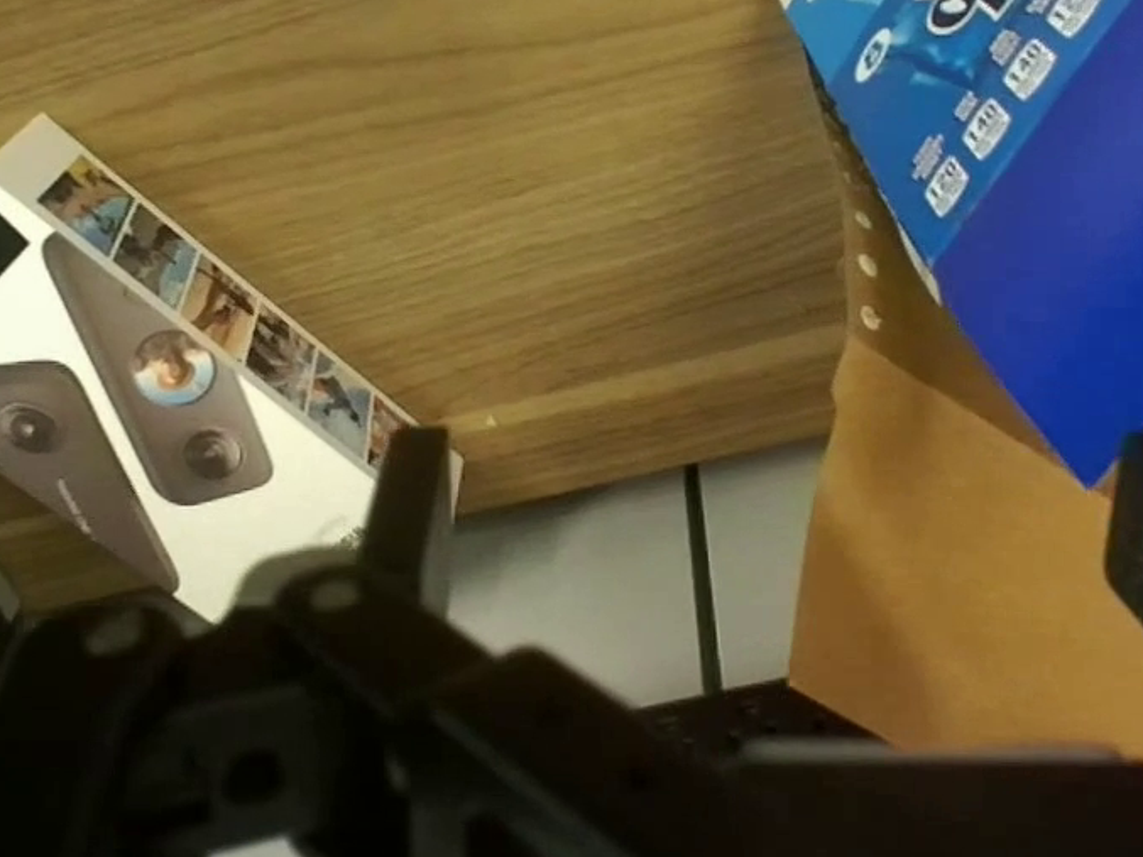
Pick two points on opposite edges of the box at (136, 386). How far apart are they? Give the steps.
True size ≈ 12.1 cm
Endpoints: (42, 502), (232, 269)
Apparent size = √((232 − 42)² + (502 − 269)²) = 301 px
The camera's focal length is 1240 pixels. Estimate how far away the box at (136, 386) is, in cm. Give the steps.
Depth = focal length × true size ÷ apparent size = 1240 × 12.1 ÷ 301 = 49.8 cm
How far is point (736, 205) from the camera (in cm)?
50.4
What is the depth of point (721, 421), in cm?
55.7
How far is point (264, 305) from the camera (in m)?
0.52
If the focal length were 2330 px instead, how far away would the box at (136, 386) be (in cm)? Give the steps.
Depth = focal length × true size ÷ apparent size = 2330 × 12.1 ÷ 301 = 93.7 cm
